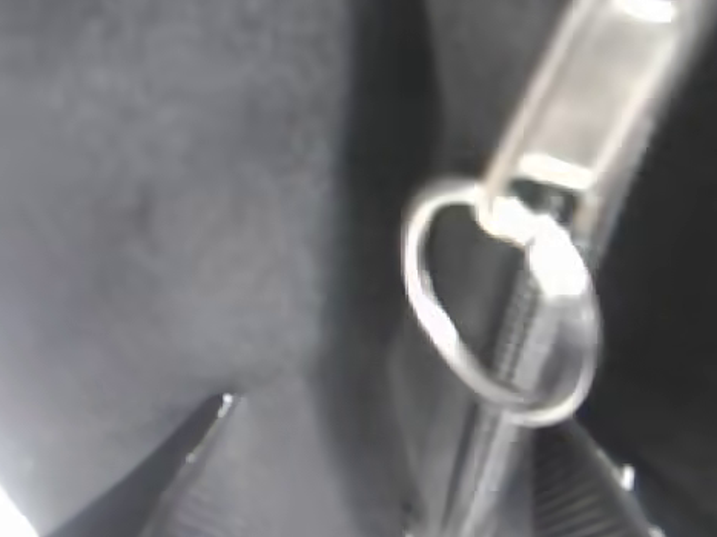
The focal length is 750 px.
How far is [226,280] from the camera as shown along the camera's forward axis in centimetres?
10.9

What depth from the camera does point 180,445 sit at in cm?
9.9

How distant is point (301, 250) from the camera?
106mm

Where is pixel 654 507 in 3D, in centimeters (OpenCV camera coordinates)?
(3.3, 2.7, 8.5)

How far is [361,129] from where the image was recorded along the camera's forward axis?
97 mm

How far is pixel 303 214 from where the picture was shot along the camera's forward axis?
0.339 ft

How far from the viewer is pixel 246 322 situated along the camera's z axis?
0.370 feet

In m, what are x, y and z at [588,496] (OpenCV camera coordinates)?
(0.028, 0.028, 0.093)

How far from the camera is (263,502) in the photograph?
132 millimetres

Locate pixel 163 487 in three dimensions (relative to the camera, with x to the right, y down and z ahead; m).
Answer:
(-0.023, 0.025, 0.089)

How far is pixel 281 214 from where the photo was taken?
103mm

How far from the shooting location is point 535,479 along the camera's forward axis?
0.375ft
